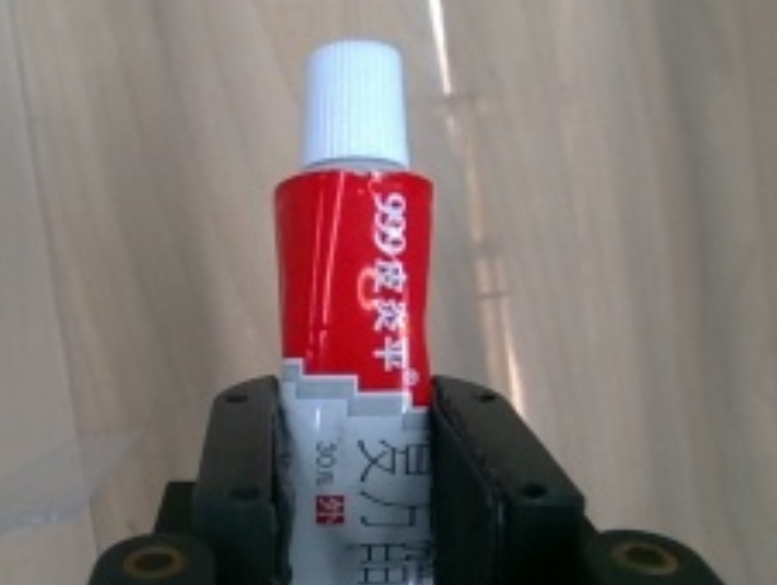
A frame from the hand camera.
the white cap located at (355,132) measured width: 0.013 m
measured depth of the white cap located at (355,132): 0.095 m
